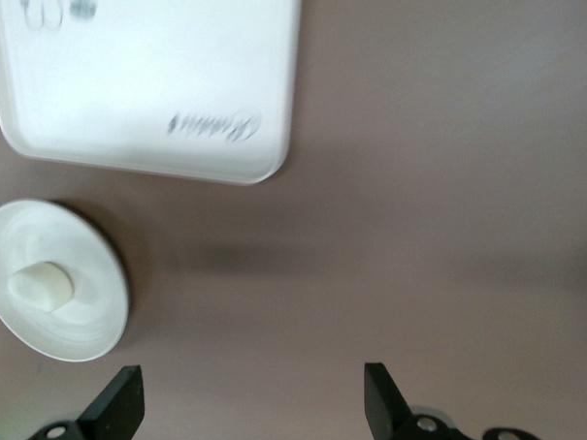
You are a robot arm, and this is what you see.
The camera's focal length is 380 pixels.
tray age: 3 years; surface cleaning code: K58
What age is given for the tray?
3 years
I need to point straight at the tray @ <150, 78>. How much left/right, how much up/down?
0.104 m left, then 0.180 m up
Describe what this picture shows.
A white tray-like item with rounded corners and a round white object with a knob-like centre sit on a brownish-grey surface, with two black gripper fingers at the bottom edge.
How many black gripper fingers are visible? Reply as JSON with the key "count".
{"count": 2}
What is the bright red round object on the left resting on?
The round object on the left is white, not red, and it rests on a plain brownish-grey surface.
